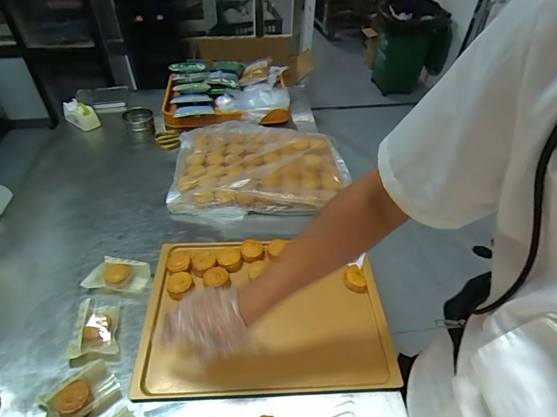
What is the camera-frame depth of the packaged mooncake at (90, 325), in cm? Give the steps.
Edges: (90, 297), (90, 353)
Physical span across the line of sight ≈ 9.8 cm
Apparent span = 353 - 297 = 56 px
Focal length ≈ 360 px
Distance from the camera = focal length × physical span / apparent span = 360 × 9.8 / 56 = 63.0 cm
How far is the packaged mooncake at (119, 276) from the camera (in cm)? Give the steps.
Edges: (90, 272), (150, 277)
Physical span across the line of sight ≈ 11.7 cm
Apparent span = √((150 - 90)² + (277 - 272)²) = 60 px
Distance from the camera = focal length × physical span / apparent span = 360 × 11.7 / 60 = 70.2 cm
